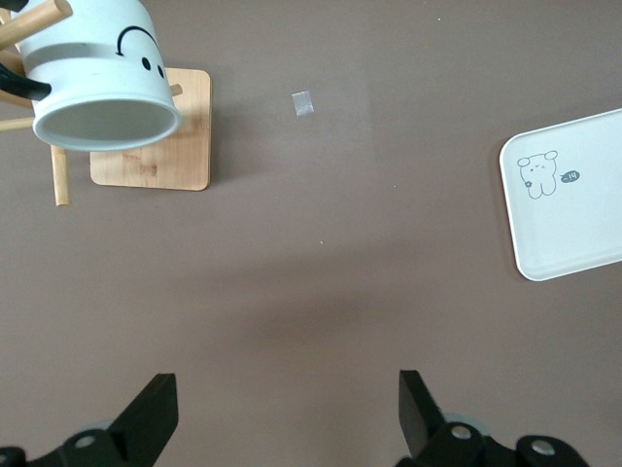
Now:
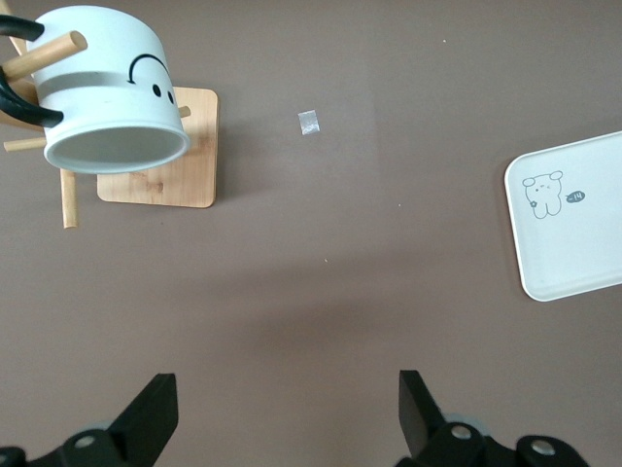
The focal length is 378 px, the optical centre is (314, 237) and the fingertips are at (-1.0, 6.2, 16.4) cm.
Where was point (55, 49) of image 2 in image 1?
[40, 15]
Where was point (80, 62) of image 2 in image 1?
[67, 32]
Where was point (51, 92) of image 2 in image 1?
[38, 64]
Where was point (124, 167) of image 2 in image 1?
[115, 145]
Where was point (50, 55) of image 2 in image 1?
[34, 23]
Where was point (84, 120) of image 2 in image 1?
[72, 92]
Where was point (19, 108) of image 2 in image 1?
[6, 79]
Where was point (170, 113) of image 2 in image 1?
[161, 87]
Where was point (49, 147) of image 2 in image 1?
[37, 121]
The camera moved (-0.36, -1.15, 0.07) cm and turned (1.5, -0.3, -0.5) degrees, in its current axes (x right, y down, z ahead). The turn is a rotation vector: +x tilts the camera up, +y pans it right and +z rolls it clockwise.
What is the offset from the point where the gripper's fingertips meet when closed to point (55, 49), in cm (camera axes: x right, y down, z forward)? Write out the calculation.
In image 1: (40, 15)
Lens distortion: small
Corrected for the turn = (40, 15) rotated by (-1.5, 0.3, 0.5) degrees = (49, 27)
Disparity in y = 27 - 49 = -22 px
Pixels from centre = 27 - 237 = -210 px
Depth = (focal length · move down - pixels from centre · move ahead) / disparity = (378 · (-1.15) - (-210) · 0.07) / (-22) = (-434.7 - (-14.7)) / (-22) = -420 / (-22) = 19.1 cm
Right of the camera ≈ -13.2 cm
Down from the camera ≈ -9.6 cm
Offset = (right, down, depth) - fingertips = (-13.2, -9.6, 19.1) - (-1.0, 6.2, 16.4) = (-12.2, -15.8, 2.7) cm
Between the fingers? no
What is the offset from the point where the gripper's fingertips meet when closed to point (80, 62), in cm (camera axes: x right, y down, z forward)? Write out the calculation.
In image 1: (67, 32)
Lens distortion: small
Corrected for the turn = (67, 32) rotated by (-1.5, 0.3, 0.5) degrees = (75, 43)
Disparity in y = 43 - 62 = -19 px
Pixels from centre = 43 - 237 = -194 px
Depth = (focal length · move down - pixels from centre · move ahead) / disparity = (378 · (-1.15) - (-194) · 0.07) / (-19) = (-434.7 - (-13.58)) / (-19) = -421.12 / (-19) = 22.2 cm
Right of the camera ≈ -13.9 cm
Down from the camera ≈ -10.4 cm
Offset = (right, down, depth) - fingertips = (-13.9, -10.4, 22.2) - (-1.0, 6.2, 16.4) = (-12.9, -16.6, 5.8) cm
Between the fingers? no
